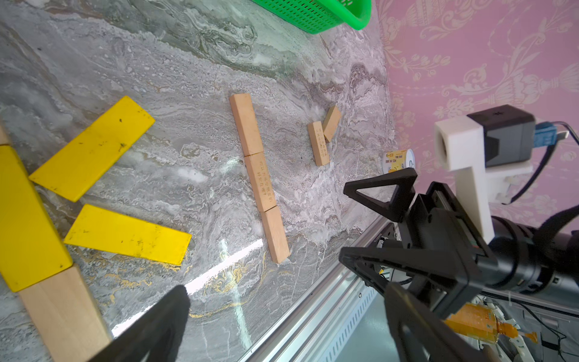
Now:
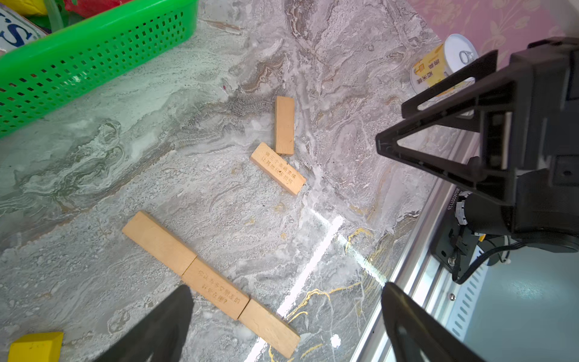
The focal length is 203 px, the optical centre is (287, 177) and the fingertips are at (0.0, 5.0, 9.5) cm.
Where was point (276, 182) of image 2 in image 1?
[312, 150]
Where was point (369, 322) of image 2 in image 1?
[319, 279]
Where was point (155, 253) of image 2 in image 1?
[243, 127]
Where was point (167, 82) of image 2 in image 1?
[290, 42]
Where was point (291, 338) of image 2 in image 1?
[285, 250]
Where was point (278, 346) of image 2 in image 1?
[277, 249]
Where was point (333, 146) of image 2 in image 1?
[342, 158]
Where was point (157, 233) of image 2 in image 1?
[251, 116]
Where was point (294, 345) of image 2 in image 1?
[285, 256]
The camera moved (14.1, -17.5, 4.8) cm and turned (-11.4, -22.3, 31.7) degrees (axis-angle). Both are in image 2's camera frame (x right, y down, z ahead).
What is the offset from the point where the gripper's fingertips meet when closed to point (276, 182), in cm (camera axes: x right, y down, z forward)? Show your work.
In image 1: (312, 150)
Lens distortion: small
With the camera's turn undone = (312, 150) rotated by (11.4, 22.3, -31.7) degrees = (366, 68)
Parallax in y = 68 - 182 = -114 px
Pixels from centre = 68 - 177 = -109 px
Depth = (focal length * move down - pixels from centre * move ahead) / parallax = (203 * (-17.5) - (-109) * 4.8) / (-114) = (-3552.5 - (-523.2)) / (-114) = -3029.3 / (-114) = 26.6 cm
Right of the camera = (x - centre x) * depth / focal length = (276 - 287) * 26.6 / 203 = -1.4 cm
Down from the camera = (y - centre y) * depth / focal length = (182 - 177) * 26.6 / 203 = 0.7 cm
Offset = (right, down, depth) - fingertips = (-1.4, 0.7, 26.6) - (0.0, 5.0, 9.5) = (-1.4, -4.3, 17.1) cm
Would closing now pinch that exact spot? no
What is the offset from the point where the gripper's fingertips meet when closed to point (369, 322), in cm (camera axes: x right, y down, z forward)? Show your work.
In image 1: (319, 279)
Lens distortion: small
With the camera's turn undone = (319, 279) rotated by (11.4, 22.3, -31.7) degrees = (448, 190)
Parallax in y = 190 - 322 = -132 px
Pixels from centre = 190 - 177 = 13 px
Depth = (focal length * move down - pixels from centre * move ahead) / parallax = (203 * (-17.5) - 13 * 4.8) / (-132) = (-3552.5 - 62.4) / (-132) = -3614.9 / (-132) = 27.4 cm
Right of the camera ≈ 11.2 cm
Down from the camera ≈ 18.3 cm
Offset = (right, down, depth) - fingertips = (11.2, 18.3, 27.4) - (0.0, 5.0, 9.5) = (11.2, 13.3, 17.9) cm
Would closing now pinch that exact spot? no
